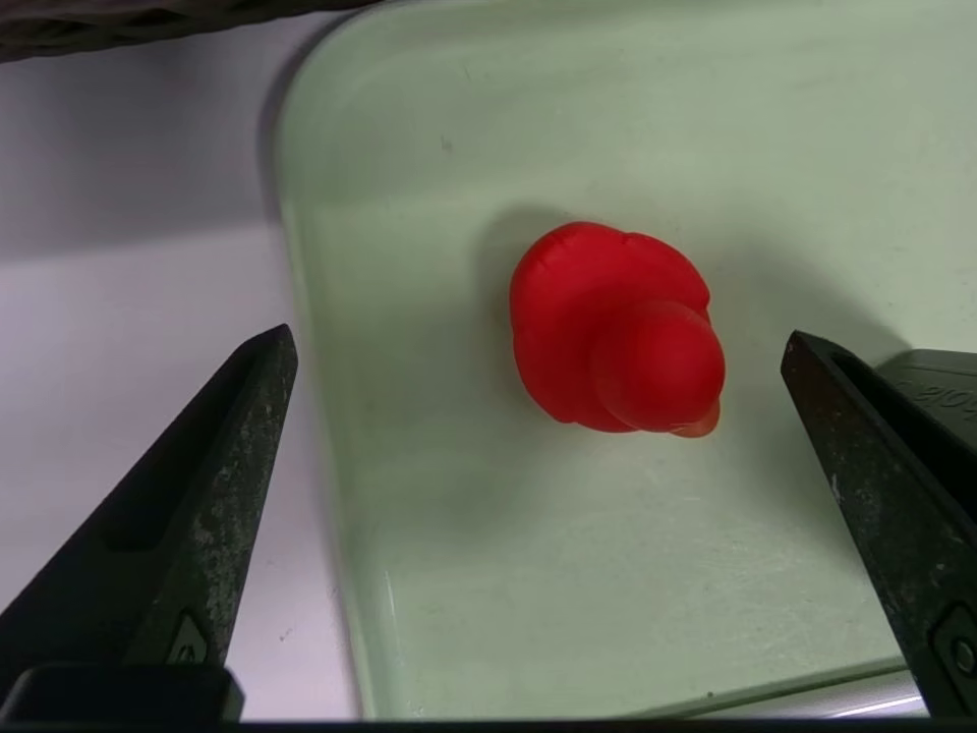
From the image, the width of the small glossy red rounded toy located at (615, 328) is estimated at 1.7 in.
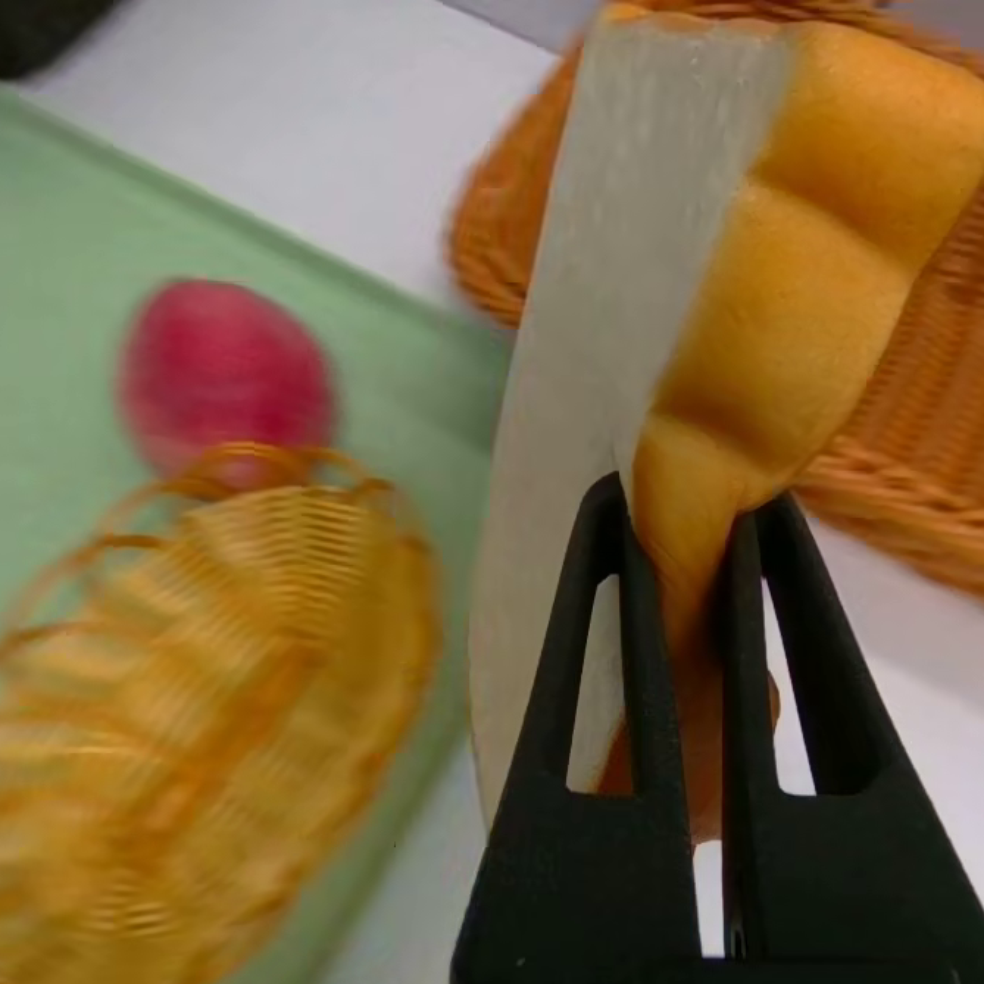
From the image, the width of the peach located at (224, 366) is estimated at 2.5 in.
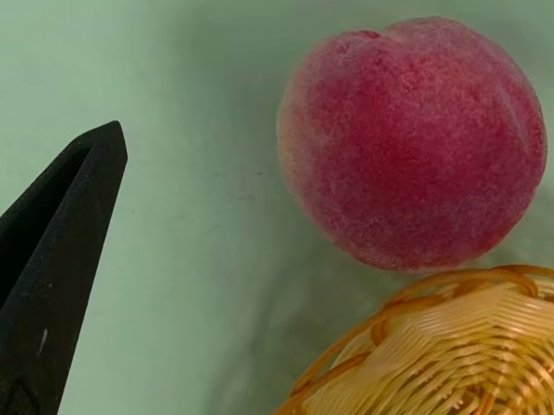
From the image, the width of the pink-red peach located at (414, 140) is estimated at 2.6 in.
